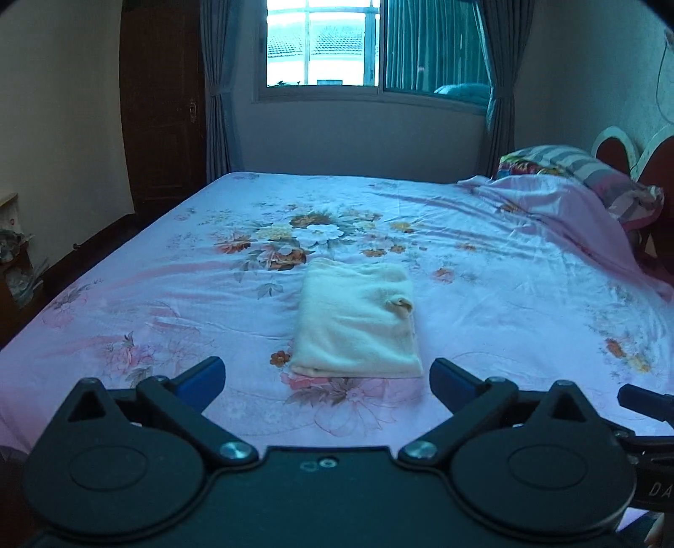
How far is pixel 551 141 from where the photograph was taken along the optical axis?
5.339ft

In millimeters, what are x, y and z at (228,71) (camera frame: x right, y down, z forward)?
(-683, -1452, 1682)

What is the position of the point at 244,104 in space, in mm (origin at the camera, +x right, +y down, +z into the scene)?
(-588, -1271, 1878)

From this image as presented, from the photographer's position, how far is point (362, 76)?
1.852 m

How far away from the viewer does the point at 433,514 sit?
4.3 centimetres

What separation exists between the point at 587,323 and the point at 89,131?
3015mm

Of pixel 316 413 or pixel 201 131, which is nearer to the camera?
pixel 316 413

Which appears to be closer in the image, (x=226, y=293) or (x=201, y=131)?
(x=226, y=293)

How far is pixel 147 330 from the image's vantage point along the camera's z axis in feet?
1.611

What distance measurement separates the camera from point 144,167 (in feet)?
7.153

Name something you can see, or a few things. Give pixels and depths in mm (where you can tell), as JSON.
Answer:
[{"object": "dark wooden wardrobe", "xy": [164, 105], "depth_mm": 1888}, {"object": "pink floral bedsheet", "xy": [505, 274], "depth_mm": 655}, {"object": "cream garment", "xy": [357, 322], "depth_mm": 472}, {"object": "bunched pink cover", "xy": [581, 189], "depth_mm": 779}, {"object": "headboard", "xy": [649, 160]}, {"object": "low cabinet", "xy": [16, 252]}]

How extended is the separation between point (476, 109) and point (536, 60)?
66.7 cm

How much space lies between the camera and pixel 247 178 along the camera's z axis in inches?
53.09

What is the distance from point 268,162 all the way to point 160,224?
4.443 feet

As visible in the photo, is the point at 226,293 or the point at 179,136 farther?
the point at 179,136

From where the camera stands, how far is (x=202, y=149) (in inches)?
79.72

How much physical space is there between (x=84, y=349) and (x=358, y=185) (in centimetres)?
113.7

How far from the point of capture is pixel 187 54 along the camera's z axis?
165.8cm
